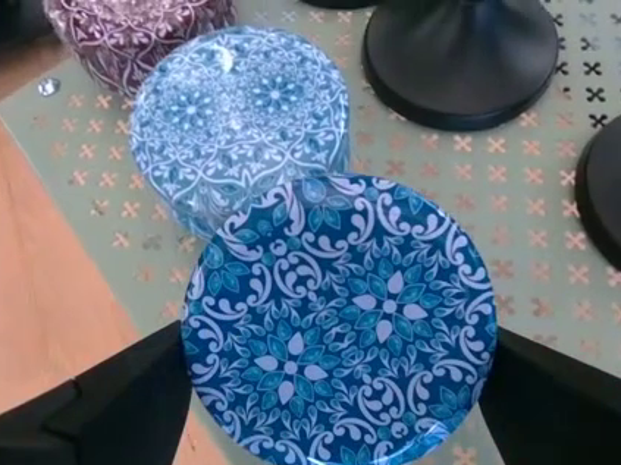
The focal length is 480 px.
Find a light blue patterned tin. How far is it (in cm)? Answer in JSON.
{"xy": [240, 123], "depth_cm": 13.2}
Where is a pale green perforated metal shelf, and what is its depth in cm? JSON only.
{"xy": [530, 192], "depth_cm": 15.2}
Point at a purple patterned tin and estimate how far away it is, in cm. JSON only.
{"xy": [135, 22], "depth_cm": 14.9}
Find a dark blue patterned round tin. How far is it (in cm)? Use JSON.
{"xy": [339, 326], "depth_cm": 9.0}
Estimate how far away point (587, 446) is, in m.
0.070
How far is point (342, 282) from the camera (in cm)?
8.9
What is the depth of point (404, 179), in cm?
15.9
